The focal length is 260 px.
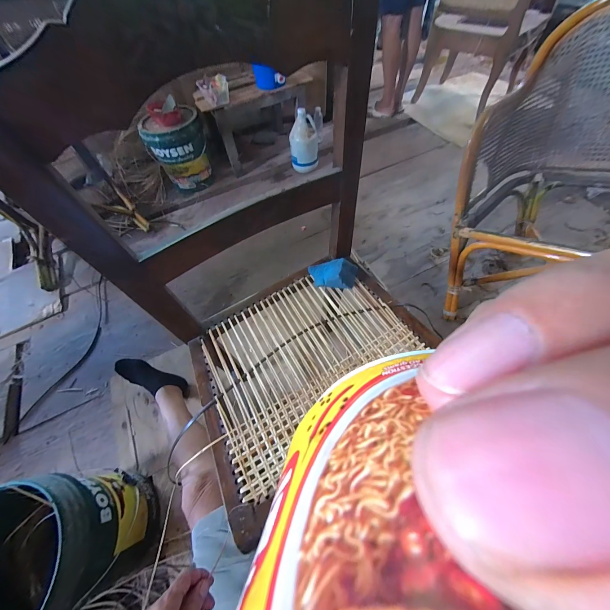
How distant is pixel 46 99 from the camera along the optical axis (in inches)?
9.84

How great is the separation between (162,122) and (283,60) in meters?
1.320

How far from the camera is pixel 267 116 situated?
172.8 centimetres

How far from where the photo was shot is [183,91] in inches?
63.46

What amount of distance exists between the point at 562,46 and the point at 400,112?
3.749 ft

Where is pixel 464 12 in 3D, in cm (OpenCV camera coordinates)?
(87.8, -161.1, 145.0)

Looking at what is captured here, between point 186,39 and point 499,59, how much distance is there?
1.944m

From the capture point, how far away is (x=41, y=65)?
0.778 ft

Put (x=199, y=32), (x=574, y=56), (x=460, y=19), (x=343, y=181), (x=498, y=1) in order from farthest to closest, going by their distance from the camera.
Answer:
1. (x=460, y=19)
2. (x=498, y=1)
3. (x=574, y=56)
4. (x=343, y=181)
5. (x=199, y=32)

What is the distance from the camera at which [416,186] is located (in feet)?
5.084

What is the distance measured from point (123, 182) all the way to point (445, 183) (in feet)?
5.696

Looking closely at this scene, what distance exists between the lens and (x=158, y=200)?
1430 mm

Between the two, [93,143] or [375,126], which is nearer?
[93,143]

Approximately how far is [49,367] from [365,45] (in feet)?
6.293

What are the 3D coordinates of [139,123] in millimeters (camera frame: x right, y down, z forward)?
(-797, -872, 1263)

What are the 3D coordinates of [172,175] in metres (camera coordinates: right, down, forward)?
(-0.703, -0.689, 1.398)

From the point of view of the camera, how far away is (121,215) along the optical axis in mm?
1351

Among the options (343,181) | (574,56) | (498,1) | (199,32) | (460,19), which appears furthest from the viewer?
(460,19)

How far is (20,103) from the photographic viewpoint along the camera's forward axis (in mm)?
241

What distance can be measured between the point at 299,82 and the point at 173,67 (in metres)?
1.337

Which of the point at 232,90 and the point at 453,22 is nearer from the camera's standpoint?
the point at 232,90

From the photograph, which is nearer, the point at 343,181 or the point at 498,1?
the point at 343,181

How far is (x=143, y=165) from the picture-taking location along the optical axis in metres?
1.431
